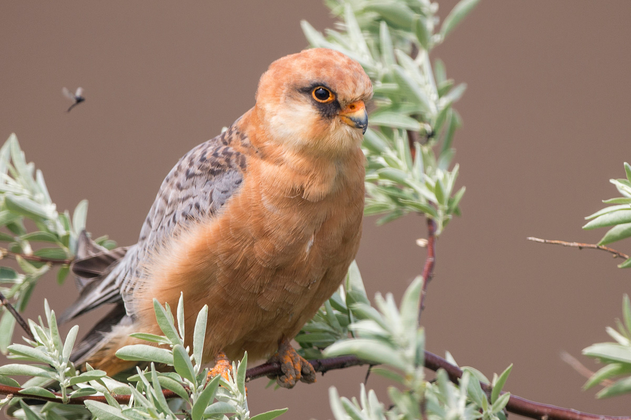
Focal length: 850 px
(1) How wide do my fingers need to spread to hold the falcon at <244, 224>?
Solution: 3.9 in
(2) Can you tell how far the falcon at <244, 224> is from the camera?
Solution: 15.8 in
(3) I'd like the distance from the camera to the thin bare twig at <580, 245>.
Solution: 14.1 in
